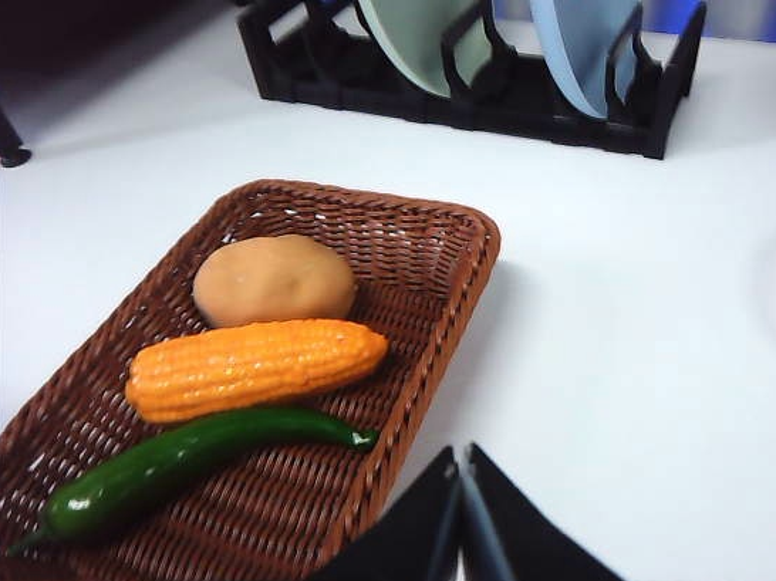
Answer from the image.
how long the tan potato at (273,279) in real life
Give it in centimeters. Roughly 9cm
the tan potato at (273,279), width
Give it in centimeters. Roughly 5cm
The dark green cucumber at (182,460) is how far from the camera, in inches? Roughly 13in
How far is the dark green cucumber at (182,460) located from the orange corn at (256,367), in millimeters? Roughly 58mm
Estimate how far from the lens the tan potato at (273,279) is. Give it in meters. Roughly 0.36m
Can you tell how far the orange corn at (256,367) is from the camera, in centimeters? Roughly 34cm
